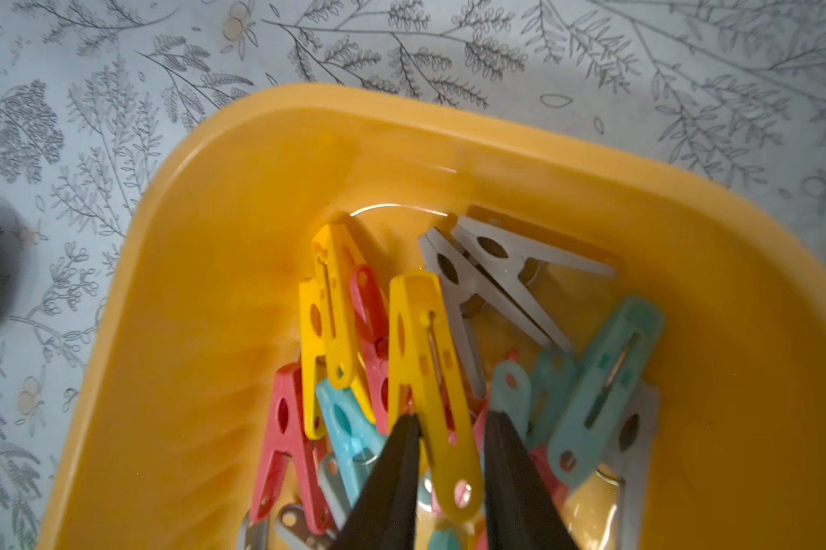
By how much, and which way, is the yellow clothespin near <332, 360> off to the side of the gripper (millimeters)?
43 left

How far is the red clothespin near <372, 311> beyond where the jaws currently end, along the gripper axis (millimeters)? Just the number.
40

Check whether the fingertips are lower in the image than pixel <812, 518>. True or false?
false

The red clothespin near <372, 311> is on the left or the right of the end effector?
left

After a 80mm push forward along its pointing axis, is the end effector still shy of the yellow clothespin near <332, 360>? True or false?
false

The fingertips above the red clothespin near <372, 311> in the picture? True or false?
false

